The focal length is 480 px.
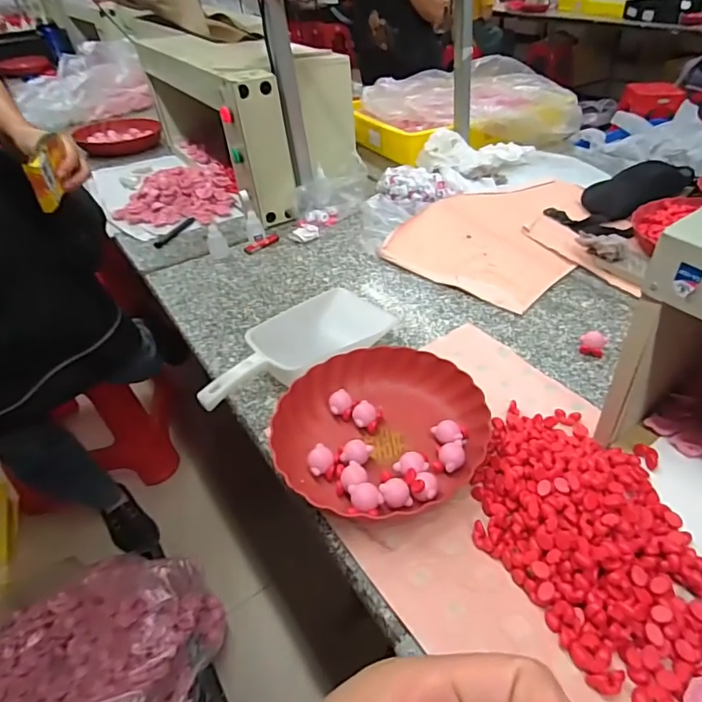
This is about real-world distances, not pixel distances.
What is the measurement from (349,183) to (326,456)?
0.67 meters

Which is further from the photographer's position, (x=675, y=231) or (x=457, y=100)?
(x=457, y=100)

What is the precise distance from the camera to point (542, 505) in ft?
1.47

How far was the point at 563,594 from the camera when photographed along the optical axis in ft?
1.34

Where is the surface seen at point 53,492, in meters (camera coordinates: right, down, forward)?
(-0.749, 0.361, 1.352)

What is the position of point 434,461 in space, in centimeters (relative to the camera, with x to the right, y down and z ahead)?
(9.7, 12.5, 53.9)

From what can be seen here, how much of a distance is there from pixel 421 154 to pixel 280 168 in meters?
0.39

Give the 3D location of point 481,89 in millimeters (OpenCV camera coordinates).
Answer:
(368, -730, 1288)

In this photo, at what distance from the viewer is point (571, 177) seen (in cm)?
113.4

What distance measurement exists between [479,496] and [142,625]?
811 mm

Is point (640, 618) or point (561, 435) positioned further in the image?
point (561, 435)

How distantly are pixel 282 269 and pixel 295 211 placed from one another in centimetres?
19.7

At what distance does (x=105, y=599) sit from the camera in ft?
3.51

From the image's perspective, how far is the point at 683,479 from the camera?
1.591 ft

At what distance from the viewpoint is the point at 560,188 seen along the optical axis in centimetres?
107.9

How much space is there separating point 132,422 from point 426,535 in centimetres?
108.7

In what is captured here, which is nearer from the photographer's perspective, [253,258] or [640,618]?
[640,618]

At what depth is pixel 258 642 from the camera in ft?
3.67

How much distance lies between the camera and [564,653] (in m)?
0.38

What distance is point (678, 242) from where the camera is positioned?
1.168 ft

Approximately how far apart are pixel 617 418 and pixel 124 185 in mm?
1242

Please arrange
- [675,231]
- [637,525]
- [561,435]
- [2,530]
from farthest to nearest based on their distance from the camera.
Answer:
[2,530], [561,435], [637,525], [675,231]

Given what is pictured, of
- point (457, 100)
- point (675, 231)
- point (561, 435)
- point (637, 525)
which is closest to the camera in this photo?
point (675, 231)
